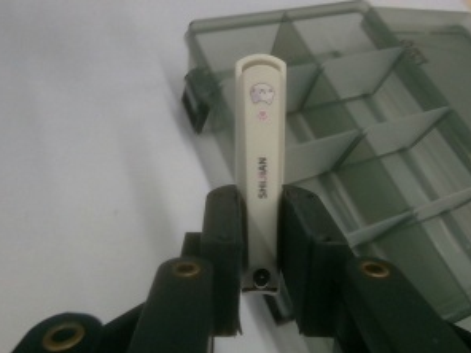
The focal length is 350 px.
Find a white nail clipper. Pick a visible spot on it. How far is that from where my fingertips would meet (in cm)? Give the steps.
Where the fingertips would meet: at (254, 211), depth: about 11.2 cm
White nail clipper: at (258, 67), depth: about 8.5 cm
Forward = object depth - fingertip depth = 8.5 - 11.2 = -2.7 cm
Right of the fingertips: about -0.1 cm
Down from the fingertips: about -3.7 cm
Total distance = sqrt(forward^2 + right^2 + down^2) = sqrt((-2.7)^2 + (-0.1)^2 + (-3.7)^2) = 4.6 cm
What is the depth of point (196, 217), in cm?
18.9
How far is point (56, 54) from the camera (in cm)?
22.7
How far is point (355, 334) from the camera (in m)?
0.065
